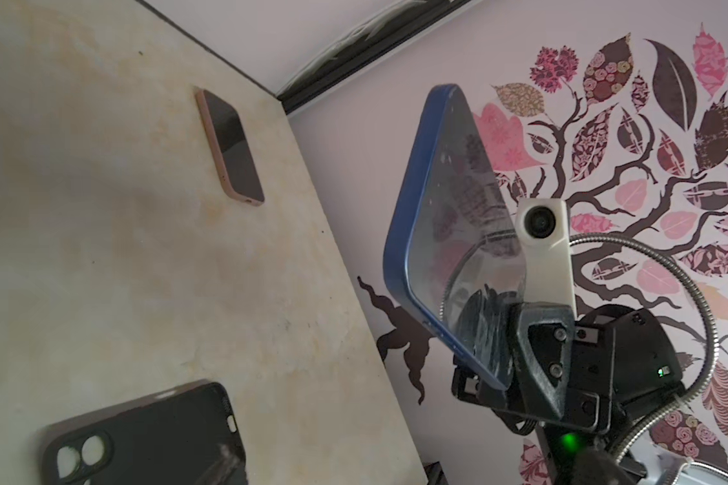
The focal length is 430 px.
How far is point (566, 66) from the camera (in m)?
0.79
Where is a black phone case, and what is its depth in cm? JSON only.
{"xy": [143, 476], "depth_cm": 28.7}
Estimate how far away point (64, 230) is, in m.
0.31
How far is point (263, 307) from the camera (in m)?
0.50
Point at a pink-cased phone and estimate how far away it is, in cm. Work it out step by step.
Pixel: (230, 147)
Edges: (212, 93), (247, 203)
Size in the image = √((247 − 212)² + (203 − 93)²) = 115 px
True size ≈ 15.1 cm
Distance from the camera = focal length × true size ÷ size in the image = 430 × 15.1 ÷ 115 = 56.5 cm
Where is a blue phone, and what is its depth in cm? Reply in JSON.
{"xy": [451, 241], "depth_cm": 14.1}
